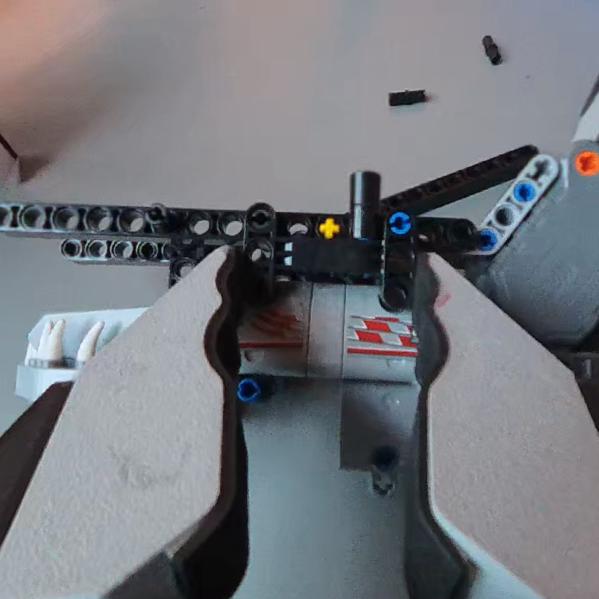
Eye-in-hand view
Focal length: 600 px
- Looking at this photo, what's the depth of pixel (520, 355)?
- 10 cm
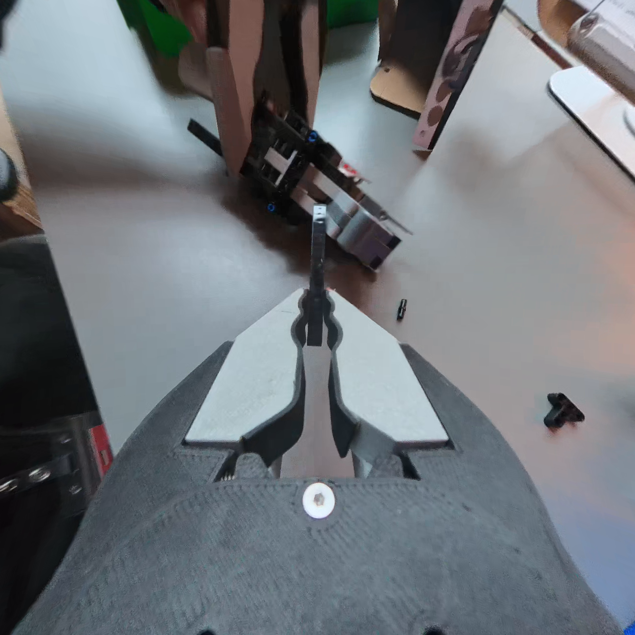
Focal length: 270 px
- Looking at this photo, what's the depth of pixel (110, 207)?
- 22 cm
